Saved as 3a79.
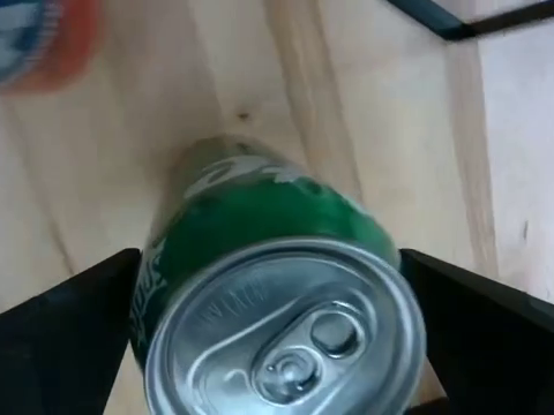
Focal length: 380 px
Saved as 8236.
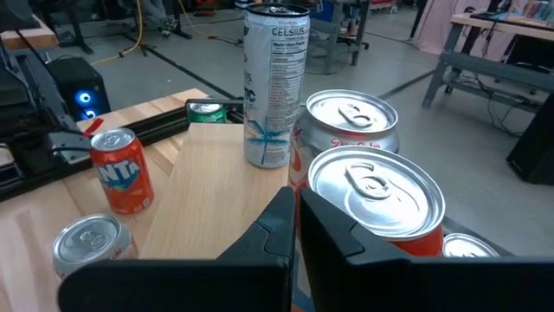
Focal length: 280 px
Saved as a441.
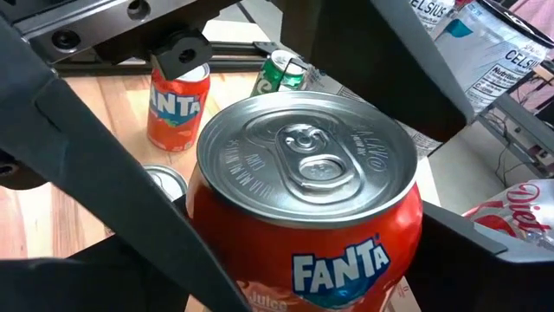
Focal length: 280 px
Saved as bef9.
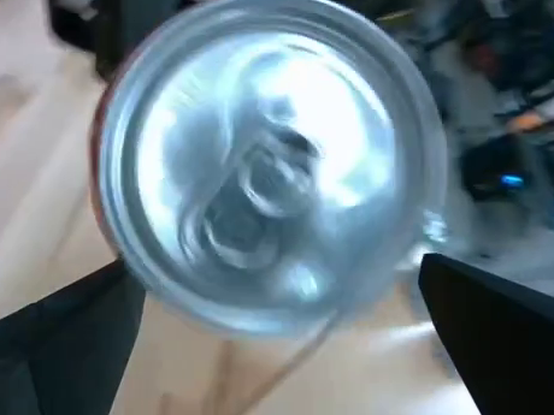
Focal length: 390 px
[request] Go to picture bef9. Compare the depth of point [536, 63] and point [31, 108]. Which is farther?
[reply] point [536, 63]
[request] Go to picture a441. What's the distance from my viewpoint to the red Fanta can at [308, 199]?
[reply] 0.067 meters
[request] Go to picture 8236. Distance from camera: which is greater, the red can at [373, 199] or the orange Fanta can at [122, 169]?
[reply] the orange Fanta can
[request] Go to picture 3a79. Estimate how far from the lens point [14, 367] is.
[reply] 0.053 meters
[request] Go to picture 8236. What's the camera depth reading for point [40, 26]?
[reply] 1.216 meters
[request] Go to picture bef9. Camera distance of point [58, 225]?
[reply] 0.340 meters
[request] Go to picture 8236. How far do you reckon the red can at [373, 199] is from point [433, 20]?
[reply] 4.526 meters
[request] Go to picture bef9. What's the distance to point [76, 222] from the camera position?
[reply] 0.352 meters
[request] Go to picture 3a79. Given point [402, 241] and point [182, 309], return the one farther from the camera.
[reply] point [402, 241]
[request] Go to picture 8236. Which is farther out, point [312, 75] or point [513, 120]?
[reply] point [312, 75]
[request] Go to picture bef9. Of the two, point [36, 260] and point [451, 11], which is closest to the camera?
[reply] point [36, 260]
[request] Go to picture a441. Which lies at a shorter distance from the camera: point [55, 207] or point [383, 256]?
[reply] point [383, 256]
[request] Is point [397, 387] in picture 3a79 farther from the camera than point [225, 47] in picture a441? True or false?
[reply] false
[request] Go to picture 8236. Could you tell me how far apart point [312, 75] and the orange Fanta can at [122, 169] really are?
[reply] 3.049 meters
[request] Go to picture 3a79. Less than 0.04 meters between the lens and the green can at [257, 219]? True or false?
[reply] false
